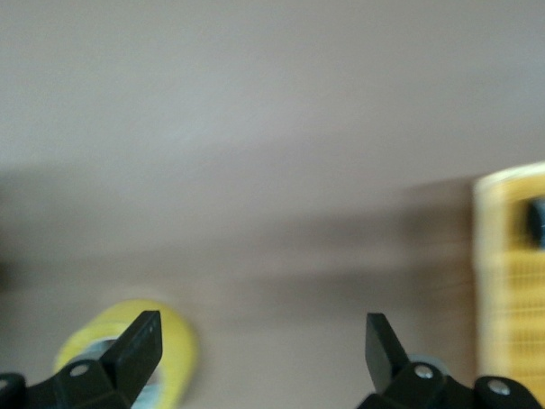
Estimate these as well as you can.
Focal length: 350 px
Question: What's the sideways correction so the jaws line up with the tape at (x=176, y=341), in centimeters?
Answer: left by 9.8 cm

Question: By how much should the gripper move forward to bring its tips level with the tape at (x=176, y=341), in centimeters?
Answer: ~16.2 cm

